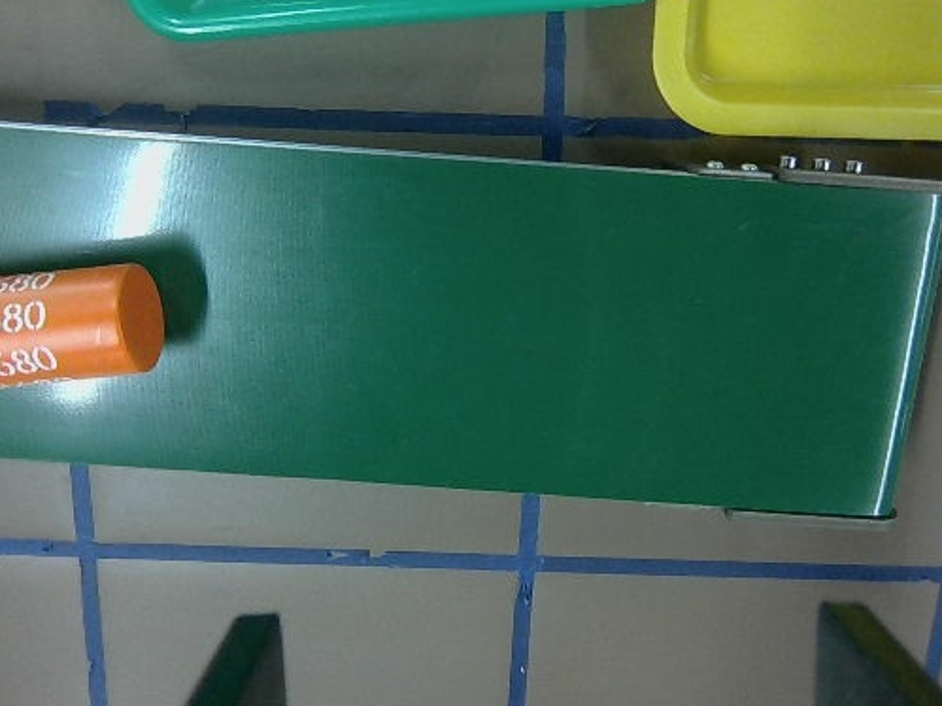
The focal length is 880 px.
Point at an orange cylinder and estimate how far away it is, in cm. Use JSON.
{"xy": [91, 321], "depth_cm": 35.4}
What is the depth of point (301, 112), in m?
0.43
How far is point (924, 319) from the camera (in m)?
0.38
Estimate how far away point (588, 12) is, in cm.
41.7
